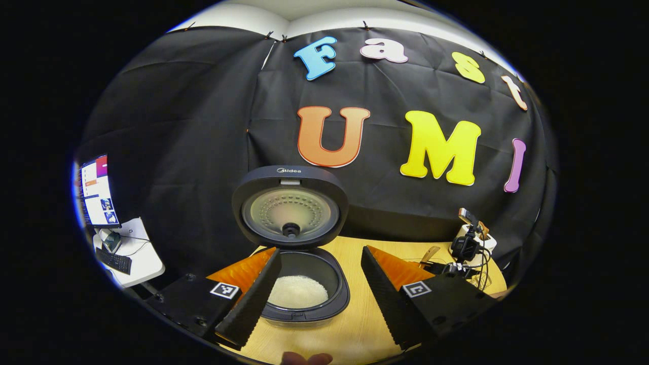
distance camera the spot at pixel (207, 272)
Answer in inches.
Looks like 25.1 in.
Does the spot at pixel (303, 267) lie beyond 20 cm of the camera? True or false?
true
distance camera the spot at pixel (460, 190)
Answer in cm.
It's about 46.8 cm away.
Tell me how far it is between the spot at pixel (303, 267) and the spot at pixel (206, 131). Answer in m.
Around 0.765 m, point to point.
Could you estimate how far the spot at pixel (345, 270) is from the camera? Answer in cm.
Maybe 45.3 cm.
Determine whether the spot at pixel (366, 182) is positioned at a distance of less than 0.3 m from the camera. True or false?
false
